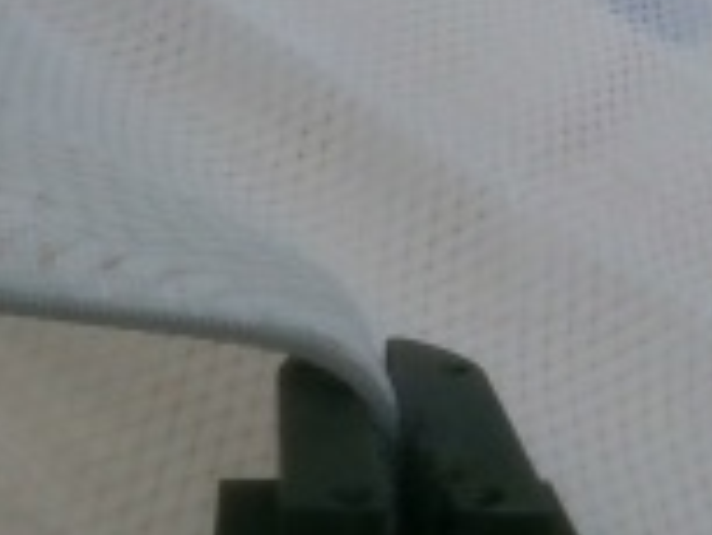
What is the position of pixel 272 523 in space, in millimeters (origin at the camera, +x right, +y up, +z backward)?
(-7, -22, -86)

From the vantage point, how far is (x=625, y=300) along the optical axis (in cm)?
27.6

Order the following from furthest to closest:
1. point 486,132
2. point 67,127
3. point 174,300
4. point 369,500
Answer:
1. point 486,132
2. point 67,127
3. point 174,300
4. point 369,500

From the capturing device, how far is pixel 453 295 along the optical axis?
0.857 ft

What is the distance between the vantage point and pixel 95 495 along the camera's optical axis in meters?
0.199

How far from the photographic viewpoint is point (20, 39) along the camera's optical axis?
268 mm

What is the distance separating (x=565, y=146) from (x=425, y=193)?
5.5 cm

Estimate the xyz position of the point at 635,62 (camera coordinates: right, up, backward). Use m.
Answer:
(0.091, 0.067, -0.347)

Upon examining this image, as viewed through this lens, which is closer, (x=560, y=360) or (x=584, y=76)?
(x=560, y=360)

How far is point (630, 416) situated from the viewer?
25.2 cm

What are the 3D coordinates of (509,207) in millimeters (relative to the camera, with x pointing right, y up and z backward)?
(42, 16, -287)

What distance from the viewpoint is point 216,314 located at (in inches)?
3.98

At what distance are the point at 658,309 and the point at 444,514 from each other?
0.211 m

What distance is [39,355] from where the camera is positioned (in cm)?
21.6

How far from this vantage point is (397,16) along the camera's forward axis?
0.324 metres

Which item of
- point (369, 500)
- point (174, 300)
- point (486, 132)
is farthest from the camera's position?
point (486, 132)

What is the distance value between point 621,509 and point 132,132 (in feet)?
0.498

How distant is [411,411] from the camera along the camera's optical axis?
9.7 cm

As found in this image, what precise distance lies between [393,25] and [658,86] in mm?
90

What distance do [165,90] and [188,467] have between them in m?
0.113

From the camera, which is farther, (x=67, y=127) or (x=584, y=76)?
(x=584, y=76)

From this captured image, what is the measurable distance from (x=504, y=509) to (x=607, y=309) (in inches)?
7.97
